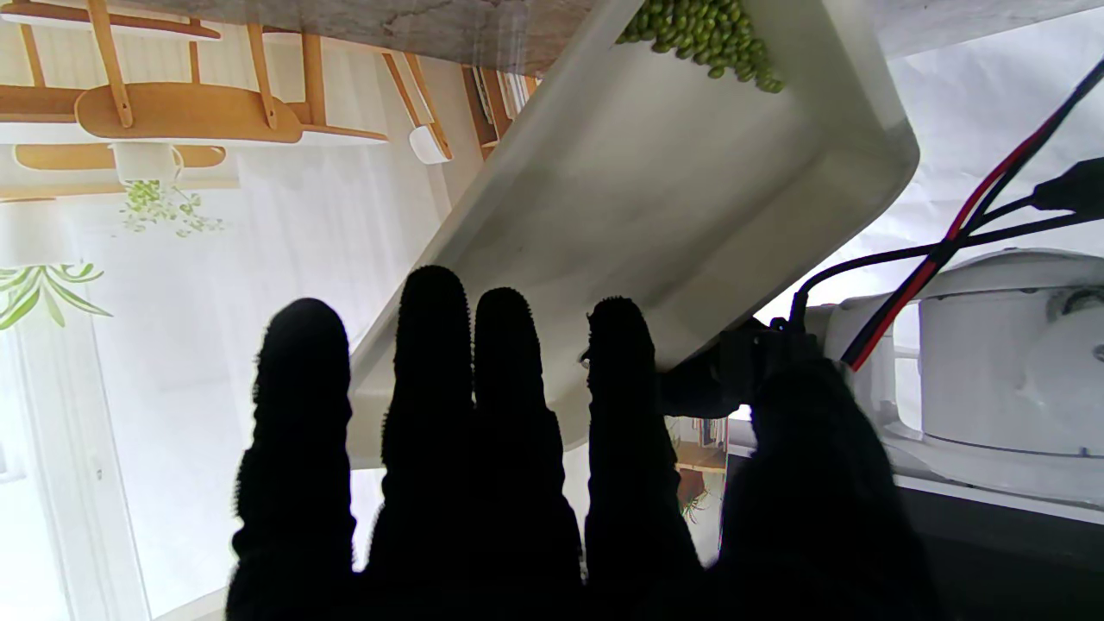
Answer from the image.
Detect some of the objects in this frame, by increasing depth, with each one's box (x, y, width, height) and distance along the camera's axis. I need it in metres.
green potted plant: [0, 263, 111, 68], 0.360 m
white plant pot: [0, 199, 78, 69], 0.368 m
white plant pot: [110, 141, 73, 45], 0.409 m
green potted plant: [120, 179, 105, 59], 0.411 m
white plant pot: [410, 126, 39, 39], 0.579 m
wooden shelf: [461, 66, 38, 94], 0.639 m
wooden shelf: [480, 68, 32, 72], 0.657 m

